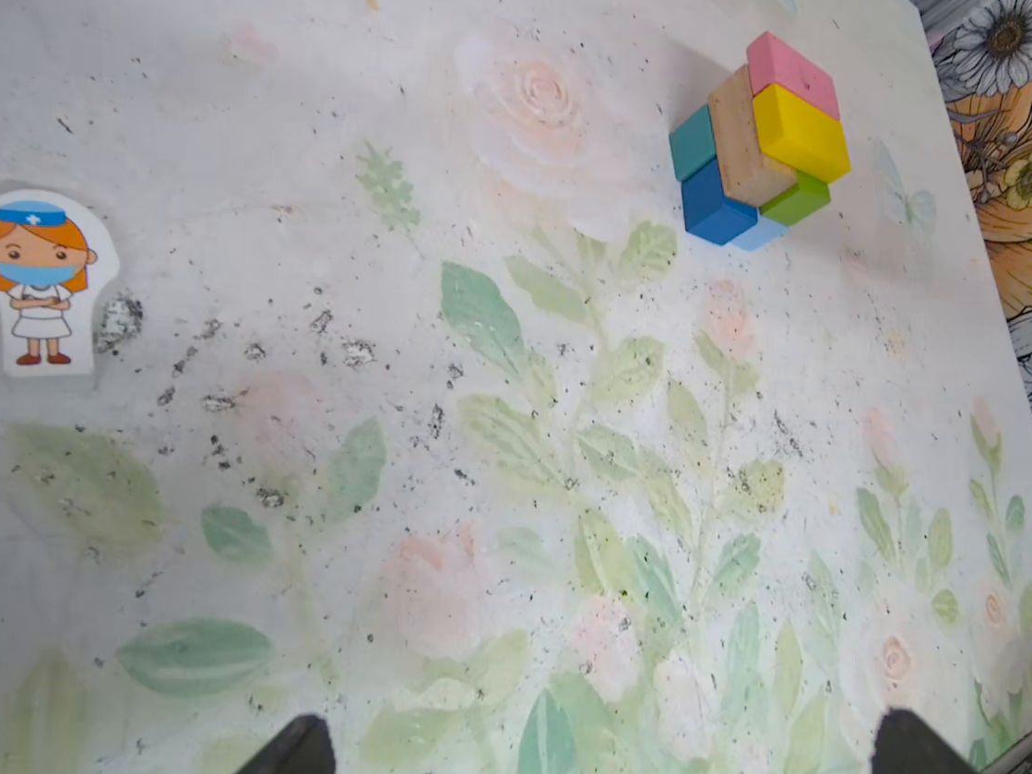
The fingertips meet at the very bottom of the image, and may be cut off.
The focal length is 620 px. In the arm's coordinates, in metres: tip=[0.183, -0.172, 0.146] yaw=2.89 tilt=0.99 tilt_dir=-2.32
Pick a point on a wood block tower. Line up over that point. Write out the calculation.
Wood block tower: at (759, 144)
Spot straight below the gripper: (342, 703)
Gap right in the image ≈ 0.158 m
Gap up in the image ≈ 0.244 m
Image right, in the arm's axes = (cos(yaw), sin(yaw)) = (cos(2.89), sin(2.89)) = (-0.969, 0.249)
Image up, in the arm's axes = (-sin(yaw), cos(yaw)) = (-0.249, -0.969)
Move = gap right * image right + gap up * image up = 0.158 * (-0.969, 0.249) + 0.244 * (-0.249, -0.969) = (-0.214, -0.197) m
Goal = tip + move = (0.183, -0.172) + (-0.214, -0.197) = (-0.031, -0.369) m
Length of the move = sqrt((-0.214)^2 + (-0.197)^2) = 0.291 m
Lined up to begin with (within 0.02 m)? 0.291 >= 0.02, so no
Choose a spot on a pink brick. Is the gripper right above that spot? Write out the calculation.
Pink brick: at (792, 64)
Spot straight below the gripper: (342, 703)
Gap right in the image ≈ 0.171 m
Gap up in the image ≈ 0.288 m
Image right, in the arm's axes = (cos(yaw), sin(yaw)) = (cos(2.89), sin(2.89)) = (-0.969, 0.249)
Image up, in the arm's axes = (-sin(yaw), cos(yaw)) = (-0.249, -0.969)
Move = gap right * image right + gap up * image up = 0.171 * (-0.969, 0.249) + 0.288 * (-0.249, -0.969) = (-0.237, -0.236) m
Goal = tip + move = (0.183, -0.172) + (-0.237, -0.236) = (-0.054, -0.408) m
Length of the move = sqrt((-0.237)^2 + (-0.236)^2) = 0.334 m
Lined up (within 0.02 m)? 0.334 >= 0.02, so no
